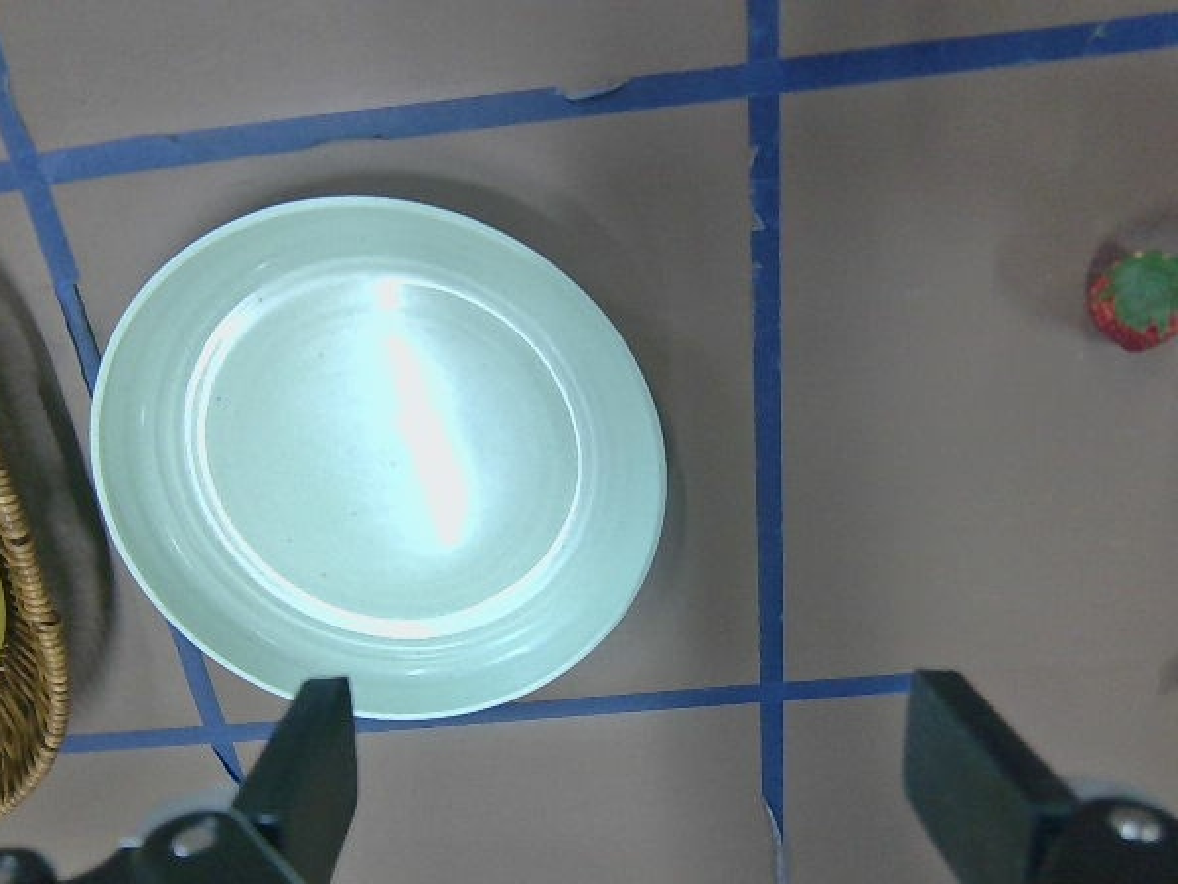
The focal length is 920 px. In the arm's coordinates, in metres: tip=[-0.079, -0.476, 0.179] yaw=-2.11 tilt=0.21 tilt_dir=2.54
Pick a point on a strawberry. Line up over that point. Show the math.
Strawberry: pixel (1135, 291)
Going straight down, the gripper lands at: (611, 389)
Gap right in the picture ≈ 0.162 m
Gap up in the picture ≈ 0.031 m
Picture right, in the arm's axes = (cos(yaw), sin(yaw)) = (cos(-2.11), sin(-2.11)) = (-0.513, -0.858)
Picture up, in the arm's axes = (-sin(yaw), cos(yaw)) = (0.858, -0.513)
Move = gap right × picture right + gap up × picture up = 0.162 × (-0.513, -0.858) + 0.031 × (0.858, -0.513) = (-0.057, -0.155) m
New position = tip + move = (-0.079, -0.476) + (-0.057, -0.155) = (-0.136, -0.631) m
Length of the move = √((-0.057)² + (-0.155)²) = 0.165 m
Already lined up (within 0.02 m)? 0.165 ≥ 0.02, so no
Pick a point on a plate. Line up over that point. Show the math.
Plate: pixel (377, 448)
Going straight down, the gripper lands at: (611, 389)
Gap right in the picture ≈ -0.084 m
Gap up in the picture ≈ -0.026 m
Picture right, in the arm's axes = (cos(yaw), sin(yaw)) = (cos(-2.11), sin(-2.11)) = (-0.513, -0.858)
Picture up, in the arm's axes = (-sin(yaw), cos(yaw)) = (0.858, -0.513)
Move = gap right × picture right + gap up × picture up = -0.084 × (-0.513, -0.858) + (-0.026) × (0.858, -0.513) = (0.021, 0.085) m
New position = tip + move = (-0.079, -0.476) + (0.021, 0.085) = (-0.058, -0.391) m
Length of the move = √(0.021² + 0.085²) = 0.088 m
Already lined up (within 0.02 m)? 0.088 ≥ 0.02, so no
